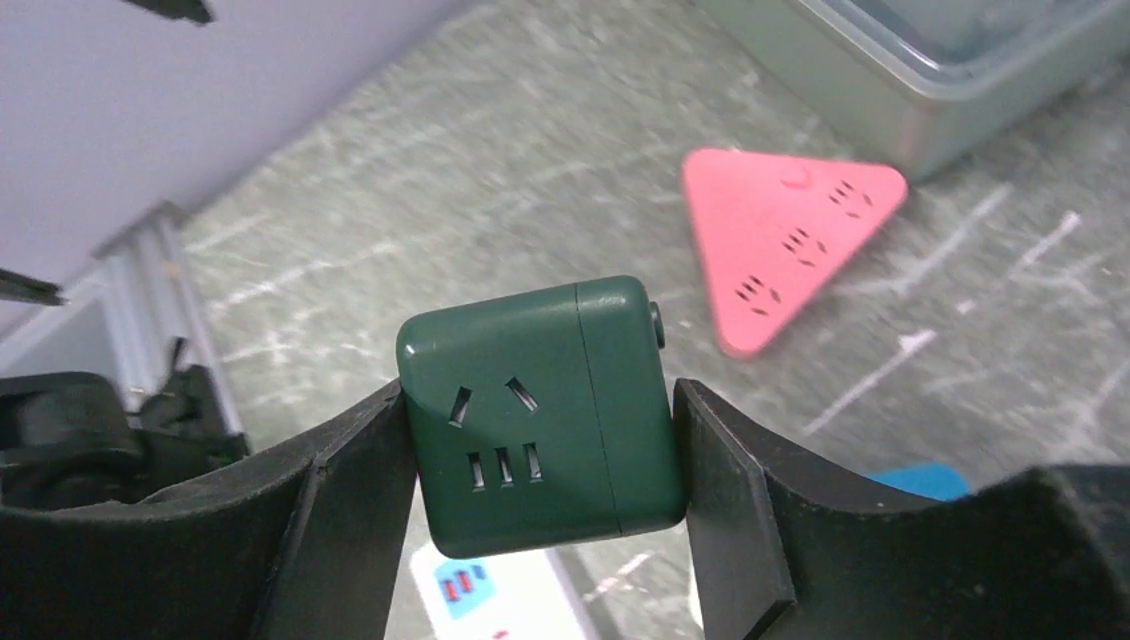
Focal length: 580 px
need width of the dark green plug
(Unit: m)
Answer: 0.054 metres
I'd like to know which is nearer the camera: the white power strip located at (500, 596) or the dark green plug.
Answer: the dark green plug
